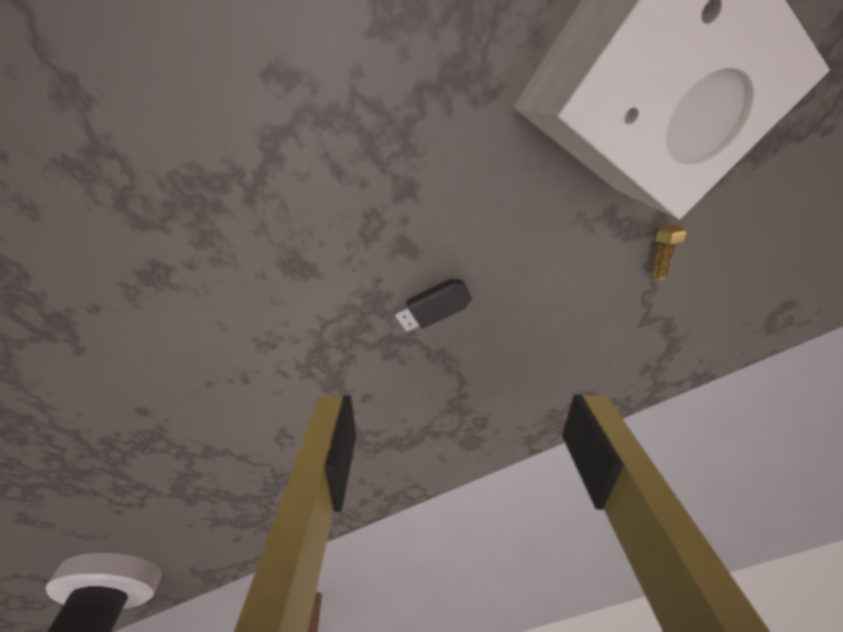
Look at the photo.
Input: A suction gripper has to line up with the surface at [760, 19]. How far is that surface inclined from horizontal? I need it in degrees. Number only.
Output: 0
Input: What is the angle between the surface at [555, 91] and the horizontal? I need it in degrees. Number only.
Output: 90
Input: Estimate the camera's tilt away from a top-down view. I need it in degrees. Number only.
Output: 35
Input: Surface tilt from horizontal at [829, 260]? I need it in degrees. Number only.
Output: 0
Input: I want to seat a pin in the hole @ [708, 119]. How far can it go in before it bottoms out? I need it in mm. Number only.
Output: 3
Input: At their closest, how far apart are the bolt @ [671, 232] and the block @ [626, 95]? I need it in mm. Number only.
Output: 35
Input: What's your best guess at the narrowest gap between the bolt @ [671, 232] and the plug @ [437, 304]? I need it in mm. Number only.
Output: 103
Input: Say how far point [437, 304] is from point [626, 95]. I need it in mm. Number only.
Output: 119
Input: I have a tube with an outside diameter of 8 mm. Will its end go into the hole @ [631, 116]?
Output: nope
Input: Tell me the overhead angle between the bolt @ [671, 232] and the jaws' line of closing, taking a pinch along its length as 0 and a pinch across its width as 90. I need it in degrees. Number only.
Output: 79
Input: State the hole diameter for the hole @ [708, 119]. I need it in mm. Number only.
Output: 28
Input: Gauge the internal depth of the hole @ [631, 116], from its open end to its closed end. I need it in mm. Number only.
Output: 6
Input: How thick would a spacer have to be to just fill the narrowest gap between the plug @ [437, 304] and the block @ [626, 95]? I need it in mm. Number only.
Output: 79
